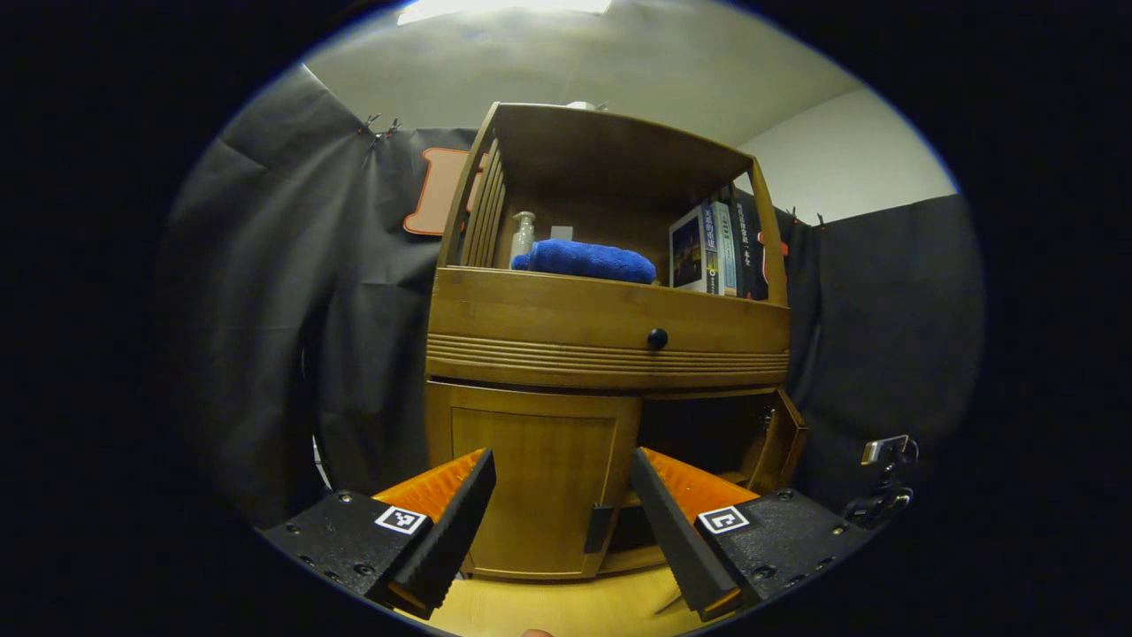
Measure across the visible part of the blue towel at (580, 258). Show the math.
Actual size ≈ 17.4 cm
Edge pixels: (527, 253), (655, 267)
Size in the image = sqrt((655 - 527)^2 + (267 - 253)^2) = 129 px
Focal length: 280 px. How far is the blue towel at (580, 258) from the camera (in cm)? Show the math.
Distance = focal length * actual size / size in the image = 280 * 17.4 / 129 = 37.8 cm
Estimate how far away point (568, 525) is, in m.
0.330
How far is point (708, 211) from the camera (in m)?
0.505
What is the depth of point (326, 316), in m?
0.473
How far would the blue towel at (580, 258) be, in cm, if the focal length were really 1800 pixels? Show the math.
Distance = focal length * actual size / size in the image = 1800 * 17.4 / 129 = 242.8 cm
